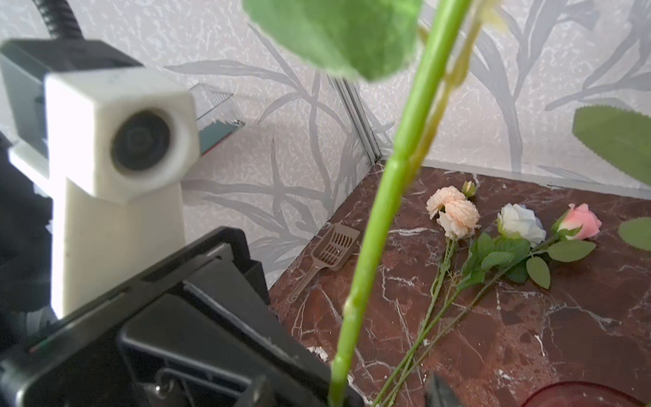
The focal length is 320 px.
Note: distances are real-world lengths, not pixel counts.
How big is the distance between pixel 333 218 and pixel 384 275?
23.6cm

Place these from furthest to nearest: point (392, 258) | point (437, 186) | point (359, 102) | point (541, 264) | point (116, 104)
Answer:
point (359, 102)
point (437, 186)
point (392, 258)
point (541, 264)
point (116, 104)

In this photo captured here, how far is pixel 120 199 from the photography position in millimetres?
102

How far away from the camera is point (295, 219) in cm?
83.9

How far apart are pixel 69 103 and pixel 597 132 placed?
0.258 m

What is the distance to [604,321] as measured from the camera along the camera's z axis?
400mm

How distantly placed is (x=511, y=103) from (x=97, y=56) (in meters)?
0.645

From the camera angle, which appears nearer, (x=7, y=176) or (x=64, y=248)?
(x=64, y=248)

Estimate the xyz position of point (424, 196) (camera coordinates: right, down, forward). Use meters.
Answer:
(0.223, -0.013, 0.714)

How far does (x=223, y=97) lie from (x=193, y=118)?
19.33 inches

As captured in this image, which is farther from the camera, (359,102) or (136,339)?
(359,102)

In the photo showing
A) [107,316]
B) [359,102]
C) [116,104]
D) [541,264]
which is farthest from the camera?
[359,102]

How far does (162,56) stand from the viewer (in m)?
0.591

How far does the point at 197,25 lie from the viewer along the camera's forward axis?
2.022 ft

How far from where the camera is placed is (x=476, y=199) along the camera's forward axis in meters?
0.639

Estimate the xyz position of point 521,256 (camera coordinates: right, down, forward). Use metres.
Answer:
(0.309, 0.079, 0.488)

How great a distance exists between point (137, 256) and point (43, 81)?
0.214 feet

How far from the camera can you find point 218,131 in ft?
1.818

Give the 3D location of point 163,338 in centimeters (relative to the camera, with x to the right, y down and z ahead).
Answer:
(-5.2, 4.1, 10.8)

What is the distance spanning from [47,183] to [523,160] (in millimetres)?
725

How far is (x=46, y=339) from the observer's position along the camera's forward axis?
4.36 inches

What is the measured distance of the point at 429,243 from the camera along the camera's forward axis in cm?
61.8

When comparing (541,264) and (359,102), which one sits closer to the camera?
(541,264)
